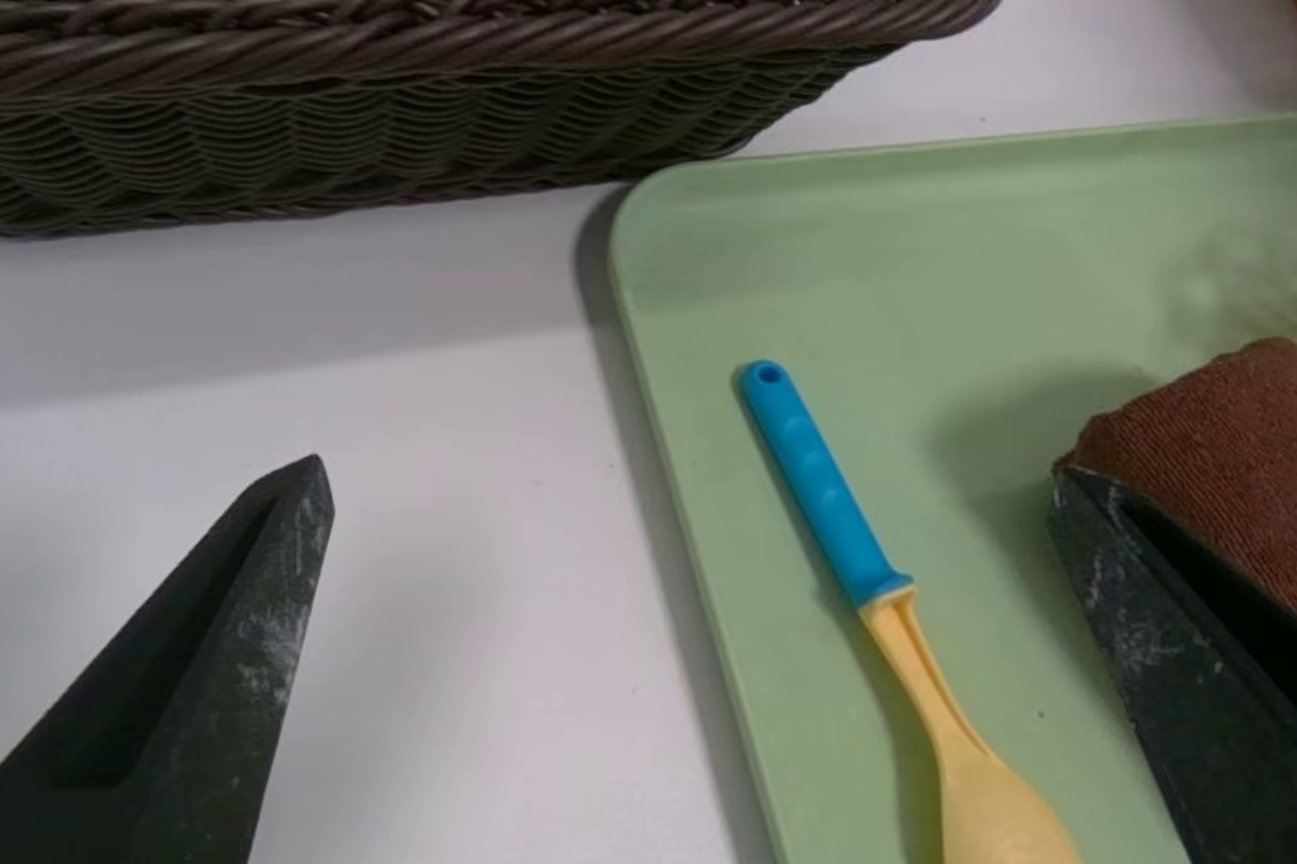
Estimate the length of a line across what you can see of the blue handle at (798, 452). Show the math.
True size ≈ 7.5 cm
Endpoints: (747, 366), (882, 594)
Size in pixels = √((882 - 747)² + (594 - 366)²) = 265 px
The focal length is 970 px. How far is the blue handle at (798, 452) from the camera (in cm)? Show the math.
Distance = focal length · true size / size in pixels = 970 · 7.5 / 265 = 27.5 cm
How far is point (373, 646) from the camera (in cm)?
24.3
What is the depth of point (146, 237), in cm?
27.1
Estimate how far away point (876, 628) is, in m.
0.26
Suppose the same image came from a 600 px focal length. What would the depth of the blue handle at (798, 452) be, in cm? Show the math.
Distance = focal length · true size / size in pixels = 600 · 7.5 / 265 = 17.0 cm
